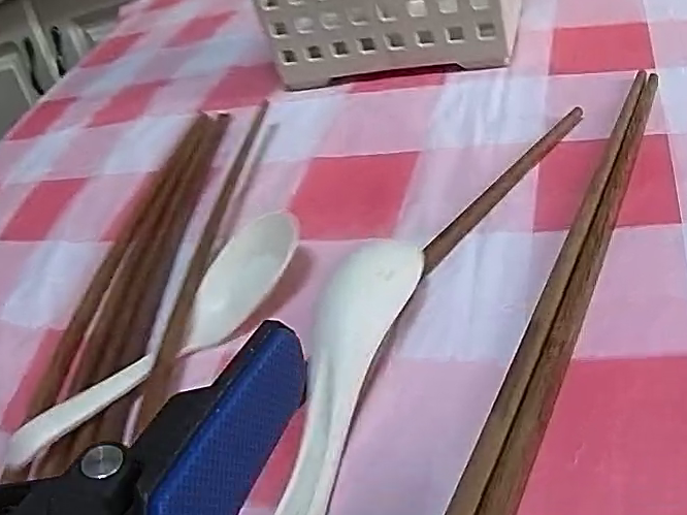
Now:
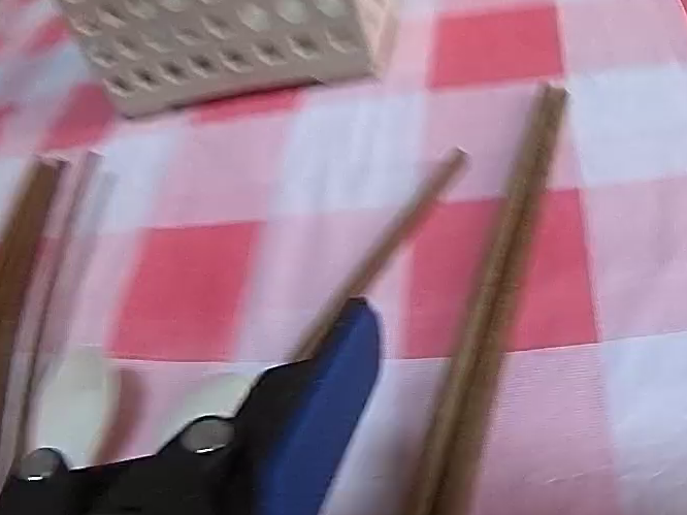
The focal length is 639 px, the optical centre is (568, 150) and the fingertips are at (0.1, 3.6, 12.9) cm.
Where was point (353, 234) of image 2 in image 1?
[494, 158]
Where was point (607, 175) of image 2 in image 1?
[685, 126]
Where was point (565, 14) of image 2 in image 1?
[653, 30]
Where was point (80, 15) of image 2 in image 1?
out of view
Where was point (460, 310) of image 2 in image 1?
[578, 199]
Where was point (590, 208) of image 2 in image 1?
[674, 144]
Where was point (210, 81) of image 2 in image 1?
[370, 58]
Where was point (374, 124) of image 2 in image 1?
[508, 92]
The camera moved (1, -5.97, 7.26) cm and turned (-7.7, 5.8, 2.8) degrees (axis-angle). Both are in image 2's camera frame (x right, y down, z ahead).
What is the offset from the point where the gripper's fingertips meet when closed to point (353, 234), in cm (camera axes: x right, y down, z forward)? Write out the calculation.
In image 1: (494, 158)
Lens distortion: small
Without the rotation = (494, 158) rotated by (7.7, -5.8, -2.8) degrees = (425, 76)
Shift in y = 76 - 234 = -158 px
Pixels from centre = 76 - 150 = -74 px
Depth = (focal length * move down - pixels from centre * move ahead) / shift = (639 * (-5.97) - (-74) * 7.26) / (-158) = (-3814.83 - (-537.24)) / (-158) = -3277.59 / (-158) = 20.7 cm
Right of the camera ~ -7.3 cm
Down from the camera ~ 2.9 cm
From the fingertips = (right, down, depth) - fingertips = (-7.3, 2.9, 20.7) - (0.1, 3.6, 12.9) = (-7.4, -0.7, 7.8) cm
Between the fingers? no
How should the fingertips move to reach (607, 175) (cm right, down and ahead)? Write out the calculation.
In image 1: (685, 126)
Lens distortion: small
Without the rotation = (685, 126) rotated by (7.7, -5.8, -2.8) degrees = (617, 36)
Shift in y = 36 - 175 = -139 px
Pixels from centre = 36 - 150 = -114 px
Depth = (focal length * move down - pixels from centre * move ahead) / shift = (639 * (-5.97) - (-114) * 7.26) / (-139) = (-3814.83 - (-827.64)) / (-139) = -2987.19 / (-139) = 21.5 cm
Right of the camera = (x - centre x) * depth / focal length = (607 - 568) * 21.5 / 639 = 1.3 cm
Down from the camera = (y - centre y) * depth / focal length = (175 - 150) * 21.5 / 639 = 0.8 cm
From the fingertips = (right, down, depth) - fingertips = (1.3, 0.8, 21.5) - (0.1, 3.6, 12.9) = (1.2, -2.8, 8.6) cm
Between the fingers? no
